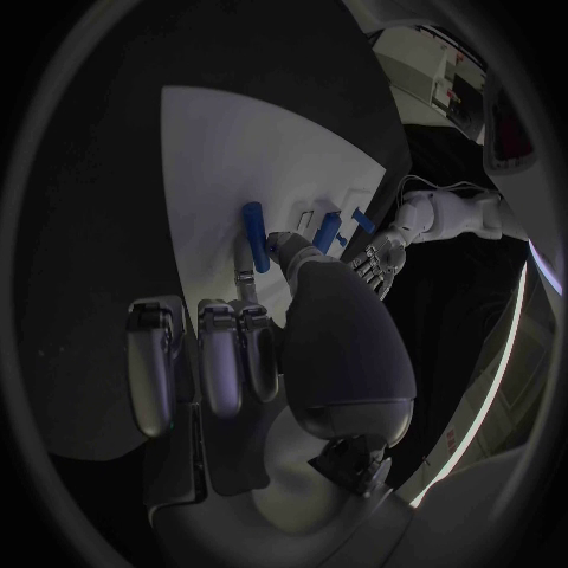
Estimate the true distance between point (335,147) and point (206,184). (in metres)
Best guess: 0.138 m.
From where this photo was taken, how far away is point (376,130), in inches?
It's about 6.7 in away.
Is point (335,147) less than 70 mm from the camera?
no
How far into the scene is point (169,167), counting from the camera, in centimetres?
It's roughly 6.4 cm from the lens.
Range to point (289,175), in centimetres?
Somewhere near 12.7 cm.
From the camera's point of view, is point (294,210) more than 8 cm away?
yes
